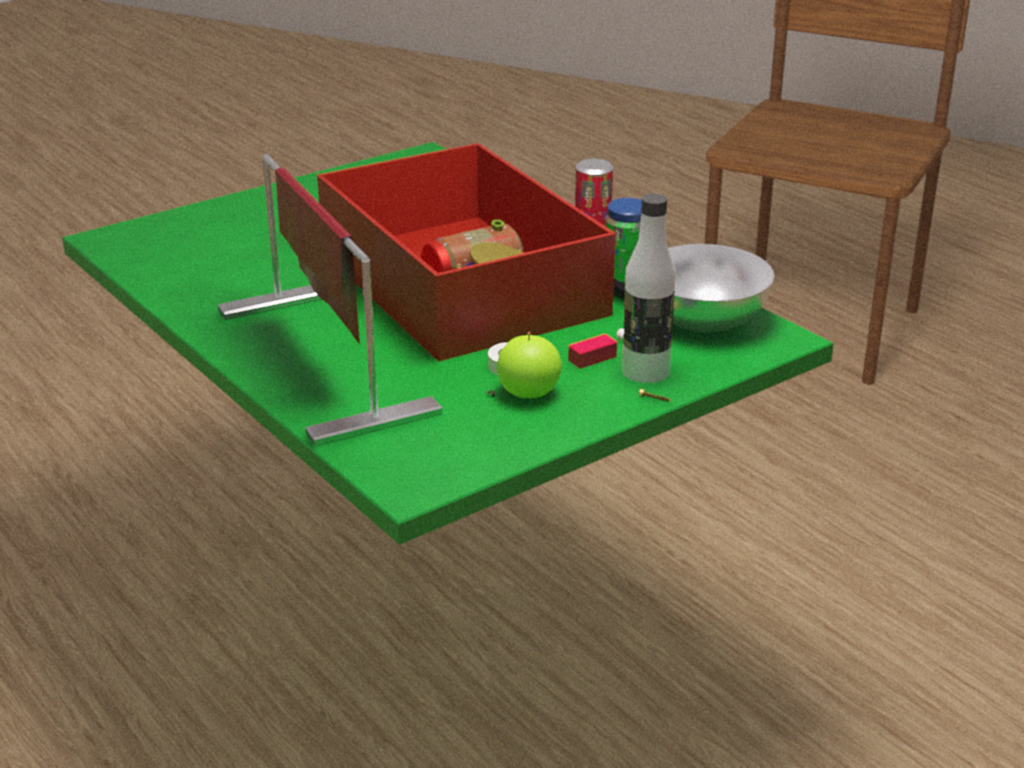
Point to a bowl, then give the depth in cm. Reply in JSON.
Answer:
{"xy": [717, 282], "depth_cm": 197.7}

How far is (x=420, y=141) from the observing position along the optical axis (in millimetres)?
4444

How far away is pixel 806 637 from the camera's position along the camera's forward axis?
241.7cm

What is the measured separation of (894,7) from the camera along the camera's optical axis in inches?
124.07

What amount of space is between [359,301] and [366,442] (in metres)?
0.364

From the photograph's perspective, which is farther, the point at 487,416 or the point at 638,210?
the point at 638,210

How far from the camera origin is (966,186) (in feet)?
13.526

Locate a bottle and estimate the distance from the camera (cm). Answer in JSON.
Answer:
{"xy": [649, 298], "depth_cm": 173.3}

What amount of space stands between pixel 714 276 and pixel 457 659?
0.800 metres

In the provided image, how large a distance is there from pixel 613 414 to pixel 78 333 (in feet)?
6.522

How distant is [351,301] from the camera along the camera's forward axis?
1.705 m

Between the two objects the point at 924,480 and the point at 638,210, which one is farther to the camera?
the point at 924,480

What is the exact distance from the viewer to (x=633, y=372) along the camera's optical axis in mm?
1790

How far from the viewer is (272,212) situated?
1.908 meters

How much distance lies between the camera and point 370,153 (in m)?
4.356

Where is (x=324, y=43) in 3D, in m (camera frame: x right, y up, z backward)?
(-0.686, 1.247, -5.327)

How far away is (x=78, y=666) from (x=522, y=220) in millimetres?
1031

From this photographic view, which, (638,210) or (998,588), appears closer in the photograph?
(638,210)

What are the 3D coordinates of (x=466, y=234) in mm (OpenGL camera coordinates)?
(-62, 204, -1982)
